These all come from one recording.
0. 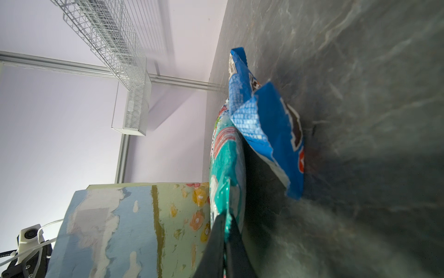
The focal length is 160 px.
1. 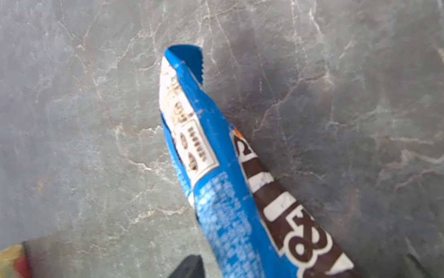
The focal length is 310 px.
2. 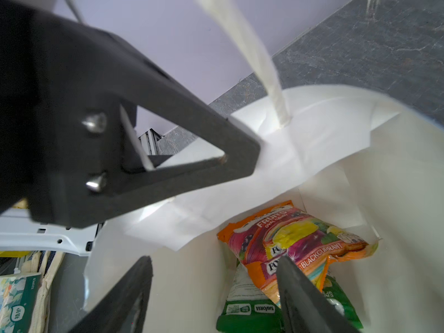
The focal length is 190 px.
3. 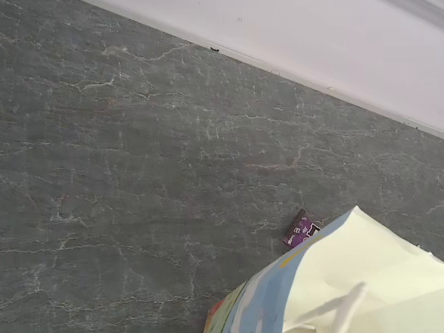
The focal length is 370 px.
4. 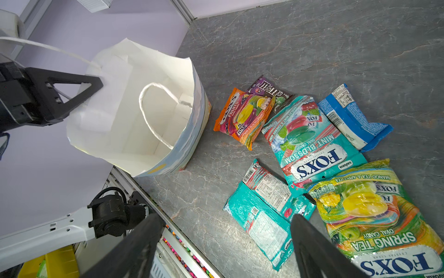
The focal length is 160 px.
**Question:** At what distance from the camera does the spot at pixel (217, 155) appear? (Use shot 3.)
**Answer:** 52 centimetres

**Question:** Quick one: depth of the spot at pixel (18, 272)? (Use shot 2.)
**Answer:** 50 centimetres

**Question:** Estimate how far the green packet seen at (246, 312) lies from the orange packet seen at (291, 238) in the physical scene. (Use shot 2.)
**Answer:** 9 centimetres

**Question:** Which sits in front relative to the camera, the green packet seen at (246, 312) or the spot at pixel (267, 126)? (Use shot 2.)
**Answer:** the spot at pixel (267, 126)

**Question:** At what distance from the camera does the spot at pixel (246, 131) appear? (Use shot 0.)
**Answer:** 8 centimetres

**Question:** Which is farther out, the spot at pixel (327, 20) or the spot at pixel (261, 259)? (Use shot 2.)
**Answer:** the spot at pixel (327, 20)

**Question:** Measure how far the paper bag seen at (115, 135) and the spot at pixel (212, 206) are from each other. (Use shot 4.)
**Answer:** 26 centimetres

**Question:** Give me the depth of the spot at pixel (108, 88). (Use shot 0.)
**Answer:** 78 centimetres

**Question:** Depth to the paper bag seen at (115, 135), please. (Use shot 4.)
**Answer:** 30 centimetres

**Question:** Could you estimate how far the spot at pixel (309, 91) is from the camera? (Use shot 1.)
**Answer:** 11 centimetres

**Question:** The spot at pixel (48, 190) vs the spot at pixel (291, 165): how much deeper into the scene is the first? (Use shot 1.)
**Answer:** 21 centimetres

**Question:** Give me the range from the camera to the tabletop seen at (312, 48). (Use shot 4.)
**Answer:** 39 centimetres

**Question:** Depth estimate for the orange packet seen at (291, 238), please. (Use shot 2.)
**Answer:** 21 centimetres

